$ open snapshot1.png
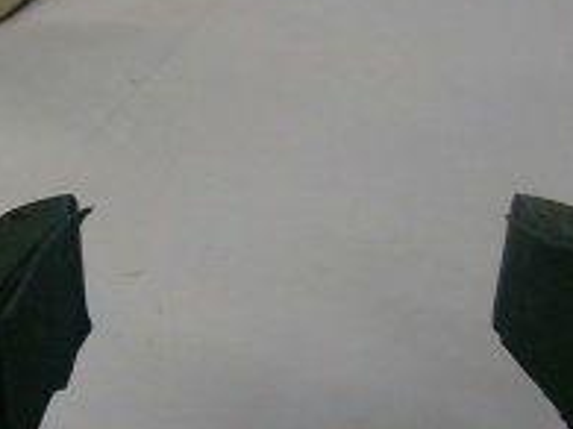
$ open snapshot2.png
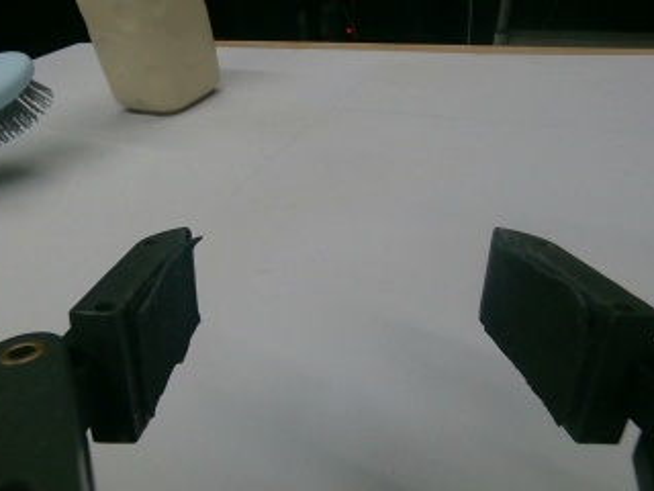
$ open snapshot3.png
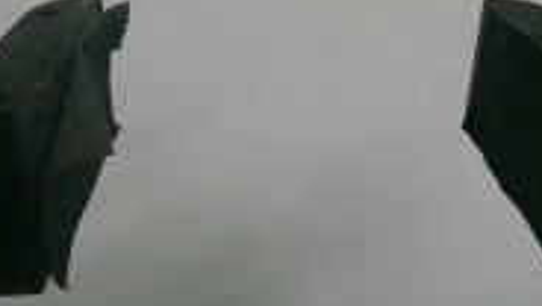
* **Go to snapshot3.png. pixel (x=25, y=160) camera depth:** 7.6 cm.
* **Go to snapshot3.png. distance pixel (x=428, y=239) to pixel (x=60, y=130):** 9.7 cm.
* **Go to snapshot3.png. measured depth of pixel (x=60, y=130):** 8.5 cm.
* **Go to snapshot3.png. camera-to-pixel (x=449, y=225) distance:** 15.7 cm.
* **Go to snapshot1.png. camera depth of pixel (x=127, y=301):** 18.3 cm.
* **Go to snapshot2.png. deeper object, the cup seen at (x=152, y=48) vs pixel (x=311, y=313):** The cup seen at (x=152, y=48).
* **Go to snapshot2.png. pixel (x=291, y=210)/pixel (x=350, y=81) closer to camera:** Pixel (x=291, y=210).
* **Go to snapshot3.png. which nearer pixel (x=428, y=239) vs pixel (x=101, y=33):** Pixel (x=101, y=33).
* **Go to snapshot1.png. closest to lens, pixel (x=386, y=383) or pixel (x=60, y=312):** Pixel (x=60, y=312).
